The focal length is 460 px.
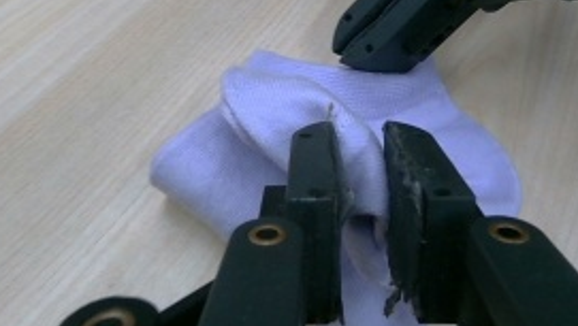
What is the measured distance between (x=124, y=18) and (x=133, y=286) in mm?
99

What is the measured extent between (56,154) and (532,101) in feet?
0.566

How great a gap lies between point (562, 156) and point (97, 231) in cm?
16.2

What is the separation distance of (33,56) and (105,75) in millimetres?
26

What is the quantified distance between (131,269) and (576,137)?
164 millimetres

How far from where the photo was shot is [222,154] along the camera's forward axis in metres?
0.111

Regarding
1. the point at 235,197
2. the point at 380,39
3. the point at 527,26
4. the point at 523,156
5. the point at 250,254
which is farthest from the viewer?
the point at 527,26

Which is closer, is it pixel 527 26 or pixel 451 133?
pixel 451 133

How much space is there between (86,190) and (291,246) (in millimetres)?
103

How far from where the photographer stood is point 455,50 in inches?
7.22

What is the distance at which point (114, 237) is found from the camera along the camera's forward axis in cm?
14.2

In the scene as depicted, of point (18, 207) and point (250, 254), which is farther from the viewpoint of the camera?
point (18, 207)

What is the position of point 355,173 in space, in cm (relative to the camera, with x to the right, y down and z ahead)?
(1.4, 0.2, 9.5)

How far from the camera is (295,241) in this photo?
0.065m

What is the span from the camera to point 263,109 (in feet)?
0.340

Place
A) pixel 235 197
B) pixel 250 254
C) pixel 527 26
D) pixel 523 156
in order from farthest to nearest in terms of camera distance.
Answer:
pixel 527 26 > pixel 523 156 > pixel 235 197 > pixel 250 254

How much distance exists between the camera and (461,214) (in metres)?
0.069

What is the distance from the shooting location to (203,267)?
140 millimetres

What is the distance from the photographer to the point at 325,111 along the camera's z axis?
107 millimetres

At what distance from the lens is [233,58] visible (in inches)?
6.77

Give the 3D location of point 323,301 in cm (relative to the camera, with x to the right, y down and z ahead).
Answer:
(0.5, 2.1, 7.1)

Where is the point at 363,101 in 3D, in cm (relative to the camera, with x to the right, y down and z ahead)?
(2.3, -1.9, 14.1)

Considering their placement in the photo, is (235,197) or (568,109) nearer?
(235,197)
